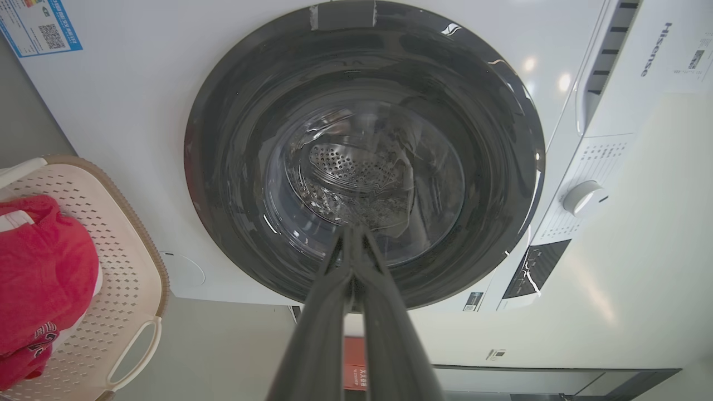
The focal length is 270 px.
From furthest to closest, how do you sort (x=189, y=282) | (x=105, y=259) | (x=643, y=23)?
(x=189, y=282), (x=105, y=259), (x=643, y=23)

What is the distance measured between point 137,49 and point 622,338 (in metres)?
1.18

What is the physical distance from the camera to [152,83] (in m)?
0.33

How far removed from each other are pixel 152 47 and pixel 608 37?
0.50m

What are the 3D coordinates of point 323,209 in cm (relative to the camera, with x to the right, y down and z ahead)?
(-5.3, 3.1, 47.1)

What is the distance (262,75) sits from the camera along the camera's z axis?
289 millimetres

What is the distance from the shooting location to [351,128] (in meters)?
0.37

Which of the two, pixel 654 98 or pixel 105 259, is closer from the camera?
pixel 654 98

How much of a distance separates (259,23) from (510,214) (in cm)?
38.4

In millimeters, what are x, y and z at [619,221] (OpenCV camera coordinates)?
(431, 49, 422)

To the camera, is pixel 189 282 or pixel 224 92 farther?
pixel 189 282

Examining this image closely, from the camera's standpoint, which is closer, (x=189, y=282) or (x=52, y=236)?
(x=52, y=236)

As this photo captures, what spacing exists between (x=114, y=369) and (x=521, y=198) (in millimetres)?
600

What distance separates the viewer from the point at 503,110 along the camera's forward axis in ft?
0.94

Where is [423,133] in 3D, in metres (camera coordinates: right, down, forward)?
(0.089, -0.074, 0.349)

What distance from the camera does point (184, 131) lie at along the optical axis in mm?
366

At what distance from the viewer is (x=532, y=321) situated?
0.63 m

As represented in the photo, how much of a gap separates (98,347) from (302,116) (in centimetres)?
45.1

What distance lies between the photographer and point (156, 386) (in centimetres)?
58.7

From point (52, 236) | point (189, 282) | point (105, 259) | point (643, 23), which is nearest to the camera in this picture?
point (643, 23)

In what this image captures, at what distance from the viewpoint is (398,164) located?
1.322ft

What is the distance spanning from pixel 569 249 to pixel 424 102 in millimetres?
391

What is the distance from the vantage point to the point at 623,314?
599 millimetres
